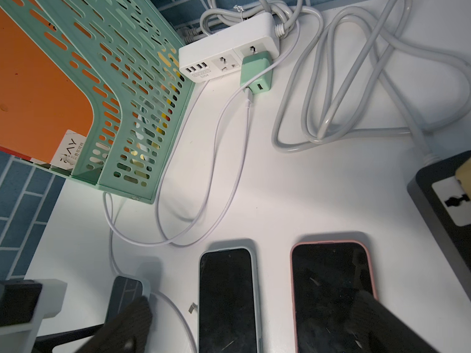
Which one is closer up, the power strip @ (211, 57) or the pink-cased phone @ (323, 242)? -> The pink-cased phone.
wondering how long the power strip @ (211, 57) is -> Approximately 6 inches.
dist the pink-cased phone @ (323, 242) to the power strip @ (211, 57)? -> Approximately 11 inches.
